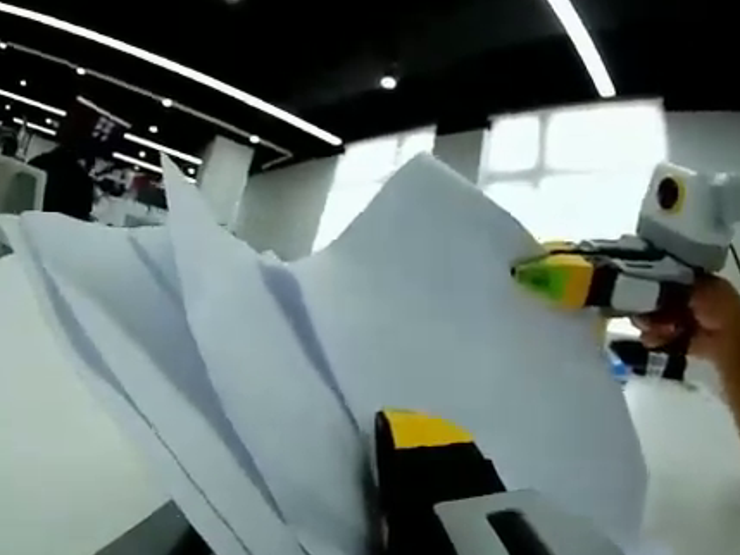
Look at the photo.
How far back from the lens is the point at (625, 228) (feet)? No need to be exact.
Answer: Looks like 7 feet.
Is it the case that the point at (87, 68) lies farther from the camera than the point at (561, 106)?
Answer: yes
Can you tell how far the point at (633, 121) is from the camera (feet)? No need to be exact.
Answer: Maybe 7 feet.
